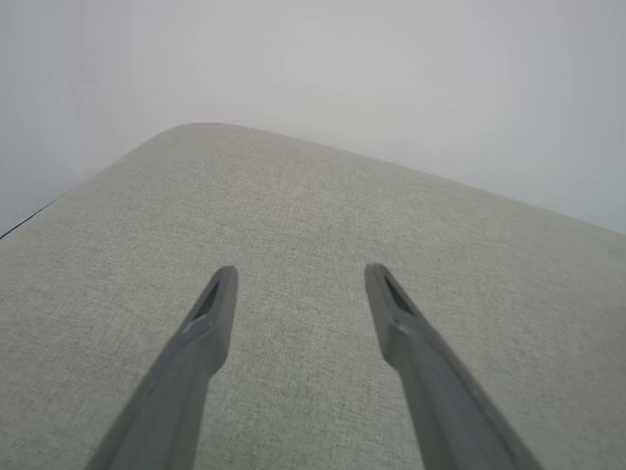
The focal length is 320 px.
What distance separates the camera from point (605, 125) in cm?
52.4

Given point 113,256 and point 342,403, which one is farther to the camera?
point 113,256

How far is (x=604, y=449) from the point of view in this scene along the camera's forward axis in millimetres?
185

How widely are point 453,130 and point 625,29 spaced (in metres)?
0.266

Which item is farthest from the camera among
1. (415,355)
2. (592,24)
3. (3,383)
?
(592,24)

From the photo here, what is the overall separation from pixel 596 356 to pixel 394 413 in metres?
0.167

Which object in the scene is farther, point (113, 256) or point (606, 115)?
point (606, 115)

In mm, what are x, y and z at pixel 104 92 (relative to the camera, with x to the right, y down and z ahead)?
(-419, -286, 607)

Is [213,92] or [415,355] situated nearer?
[415,355]

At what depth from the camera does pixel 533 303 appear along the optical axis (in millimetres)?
258

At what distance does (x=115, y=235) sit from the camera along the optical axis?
243 mm

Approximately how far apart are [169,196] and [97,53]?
0.499m

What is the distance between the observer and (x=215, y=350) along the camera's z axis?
8.1 centimetres

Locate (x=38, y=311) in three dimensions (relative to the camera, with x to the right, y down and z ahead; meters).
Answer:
(-0.168, 0.047, 0.186)

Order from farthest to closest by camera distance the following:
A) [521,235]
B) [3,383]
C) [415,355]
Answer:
[521,235], [3,383], [415,355]

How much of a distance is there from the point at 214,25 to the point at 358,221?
0.466m

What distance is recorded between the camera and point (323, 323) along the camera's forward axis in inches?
8.25

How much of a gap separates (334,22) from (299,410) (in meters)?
0.544

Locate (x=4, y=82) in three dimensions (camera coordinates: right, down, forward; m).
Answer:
(-0.604, -0.297, 0.567)

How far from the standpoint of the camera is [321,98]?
0.572m

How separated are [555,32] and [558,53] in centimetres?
3.3

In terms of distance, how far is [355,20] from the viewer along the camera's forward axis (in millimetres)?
490

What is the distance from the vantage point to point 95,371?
16.5 cm
